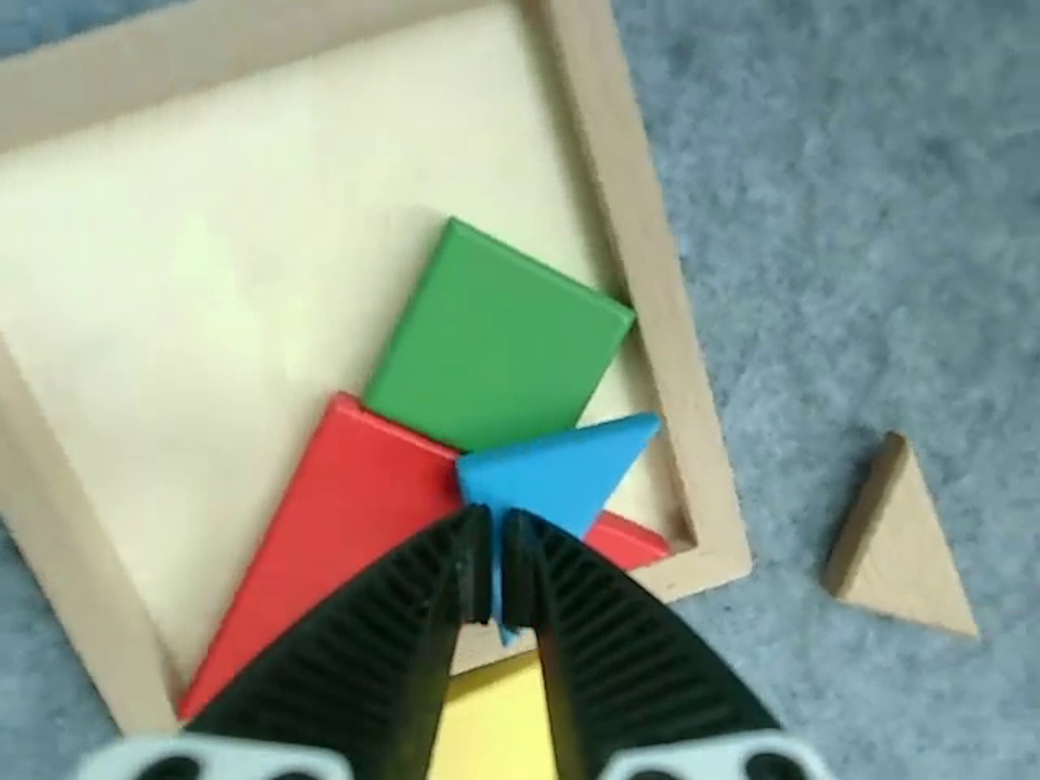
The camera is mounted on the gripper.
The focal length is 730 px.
Prompt: How wide is the green square, for grasping purposes, in inches? Just the number.
Response: 1.3

